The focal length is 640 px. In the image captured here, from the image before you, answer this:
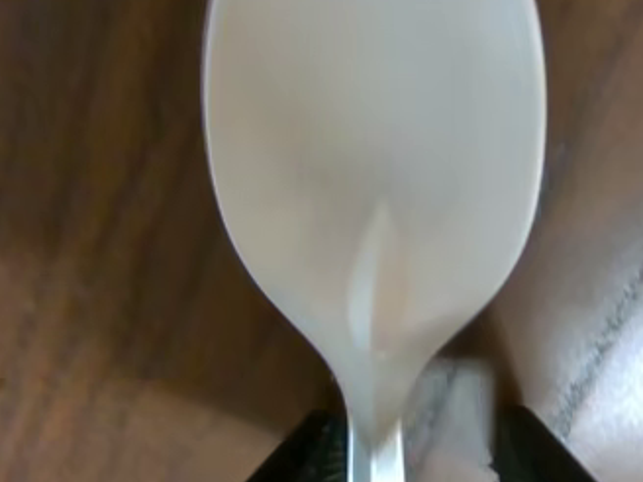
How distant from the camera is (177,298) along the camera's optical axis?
0.093 meters

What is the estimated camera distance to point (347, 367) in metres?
0.081

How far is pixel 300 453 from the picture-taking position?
0.079 m

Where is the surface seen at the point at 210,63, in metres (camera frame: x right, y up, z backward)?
(-0.012, 0.020, -0.072)

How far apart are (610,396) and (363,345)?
0.037 metres

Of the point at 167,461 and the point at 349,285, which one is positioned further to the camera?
the point at 167,461

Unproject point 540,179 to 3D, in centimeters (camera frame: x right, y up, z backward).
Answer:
(2.5, 0.7, -7.1)

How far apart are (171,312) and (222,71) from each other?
0.038 m

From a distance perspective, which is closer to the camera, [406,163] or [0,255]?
[406,163]

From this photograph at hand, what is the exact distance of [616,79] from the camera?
70mm

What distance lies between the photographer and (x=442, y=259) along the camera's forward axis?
74mm

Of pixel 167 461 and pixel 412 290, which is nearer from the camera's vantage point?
pixel 412 290

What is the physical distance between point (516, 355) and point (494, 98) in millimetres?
38

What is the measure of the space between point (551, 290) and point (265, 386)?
0.044 meters

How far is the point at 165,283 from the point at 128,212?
0.43 inches

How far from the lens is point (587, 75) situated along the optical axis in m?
0.070

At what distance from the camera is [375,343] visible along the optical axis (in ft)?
0.260

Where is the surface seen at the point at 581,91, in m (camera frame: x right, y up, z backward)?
(0.031, 0.018, -0.071)

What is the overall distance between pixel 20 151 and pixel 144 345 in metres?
0.031

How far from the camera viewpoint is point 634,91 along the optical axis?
70mm

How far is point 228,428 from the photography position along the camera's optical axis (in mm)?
100
